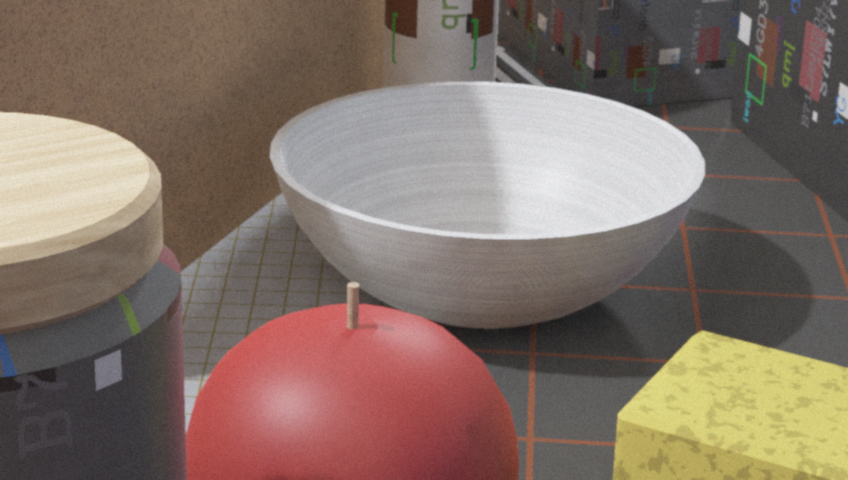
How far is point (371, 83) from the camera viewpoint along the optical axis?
71.5cm

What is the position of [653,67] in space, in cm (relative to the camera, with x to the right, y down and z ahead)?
(9.5, -7.1, 74.9)

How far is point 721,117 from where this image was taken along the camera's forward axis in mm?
746

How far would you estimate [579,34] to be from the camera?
0.750 m

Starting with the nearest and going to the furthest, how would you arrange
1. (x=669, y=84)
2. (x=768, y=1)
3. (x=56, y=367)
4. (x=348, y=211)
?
(x=56, y=367), (x=348, y=211), (x=768, y=1), (x=669, y=84)

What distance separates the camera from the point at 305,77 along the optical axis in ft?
2.145

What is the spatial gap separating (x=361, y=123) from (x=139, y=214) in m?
0.314

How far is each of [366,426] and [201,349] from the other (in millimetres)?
171

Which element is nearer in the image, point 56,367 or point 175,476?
point 56,367

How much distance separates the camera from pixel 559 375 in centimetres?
53.4

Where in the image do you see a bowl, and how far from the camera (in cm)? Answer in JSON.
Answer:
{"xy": [485, 187], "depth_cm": 62.2}

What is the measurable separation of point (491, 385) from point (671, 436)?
0.067 m

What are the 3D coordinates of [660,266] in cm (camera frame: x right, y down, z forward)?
(7.9, 0.9, 60.8)

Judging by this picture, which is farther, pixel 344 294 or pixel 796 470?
pixel 344 294

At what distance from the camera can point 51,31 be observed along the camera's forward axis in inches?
19.30

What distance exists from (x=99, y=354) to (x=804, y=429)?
0.214 metres

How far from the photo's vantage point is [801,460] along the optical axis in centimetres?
43.4

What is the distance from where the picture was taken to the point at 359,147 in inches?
24.00
